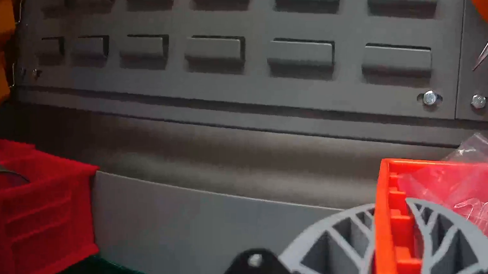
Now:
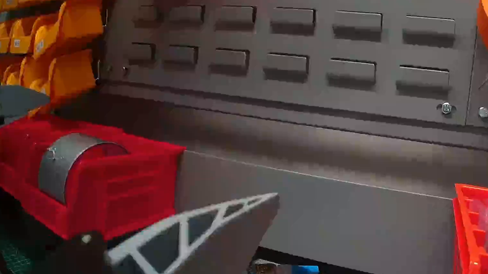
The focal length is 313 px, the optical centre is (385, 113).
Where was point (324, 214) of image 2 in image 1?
[277, 248]
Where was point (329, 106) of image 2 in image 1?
[275, 102]
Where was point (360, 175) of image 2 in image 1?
[325, 183]
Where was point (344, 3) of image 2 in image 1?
out of view
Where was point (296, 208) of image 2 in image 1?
[239, 242]
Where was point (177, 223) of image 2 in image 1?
on the gripper
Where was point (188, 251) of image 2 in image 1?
on the gripper
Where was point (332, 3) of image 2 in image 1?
out of view
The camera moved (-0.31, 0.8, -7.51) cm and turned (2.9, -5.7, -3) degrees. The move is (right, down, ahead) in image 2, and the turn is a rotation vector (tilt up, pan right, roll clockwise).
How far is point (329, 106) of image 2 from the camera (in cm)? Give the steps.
In image 1: (275, 102)
Lens distortion: small
Without the rotation = (275, 102) rotated by (-2.9, 5.7, 3) degrees = (309, 113)
Disparity in x = 309 - 329 = -20 px
Pixels from centre = 309 - 385 = -76 px
Depth = (focal length * move right - pixels from centre * move ahead) / disparity = (313 * (-0.31) - (-76) * (-7.51)) / (-20) = (-97.03 - 570.76) / (-20) = -667.79 / (-20) = 33.4 cm
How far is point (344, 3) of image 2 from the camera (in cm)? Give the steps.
In image 1: out of view, so can't triangulate
Depth by eye ≈ 32.3 cm
